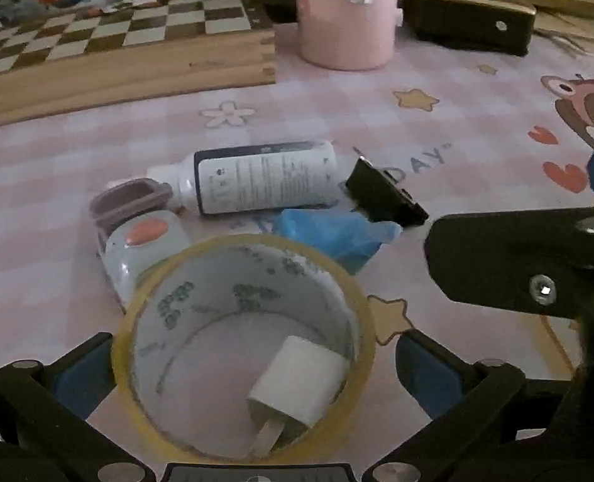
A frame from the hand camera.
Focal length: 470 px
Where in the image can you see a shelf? I can't tell, because I don't see any shelf.
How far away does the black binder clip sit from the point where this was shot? Around 23.5 cm.
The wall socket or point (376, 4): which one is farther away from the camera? I don't see the wall socket anywhere in the frame.
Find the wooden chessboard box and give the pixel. (109, 55)
